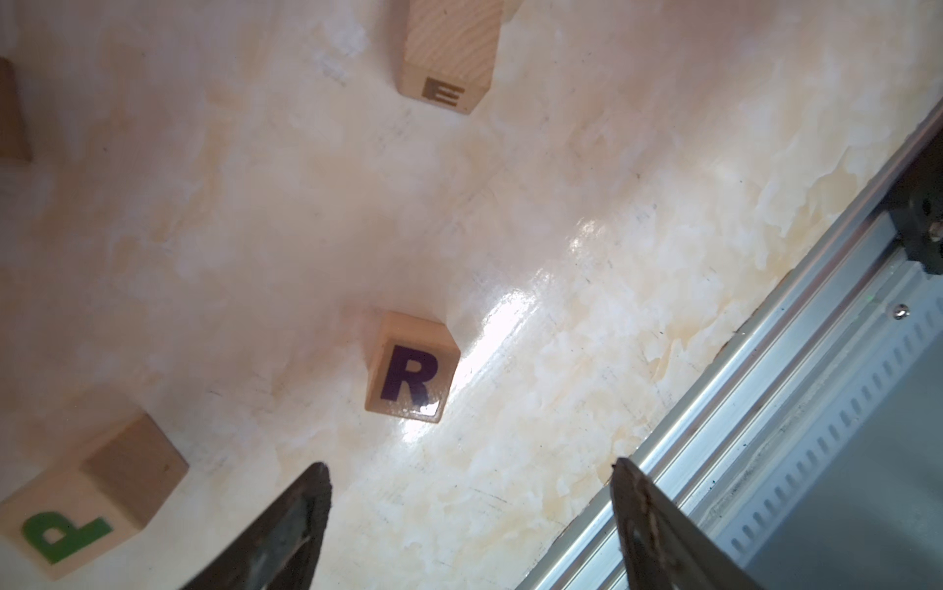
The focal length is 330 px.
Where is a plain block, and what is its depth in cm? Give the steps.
Location: (453, 29)
Endpoints: (405, 46), (495, 58)
Size in pixels = √((495 - 405)² + (58 - 46)²) = 91 px
Real size ≈ 2.9 cm
Distance from the camera = focal length × real size / size in pixels = 330 × 2.9 / 91 = 10.5 cm
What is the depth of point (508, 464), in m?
0.172
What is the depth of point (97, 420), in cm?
12.6
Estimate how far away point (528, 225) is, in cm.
15.1
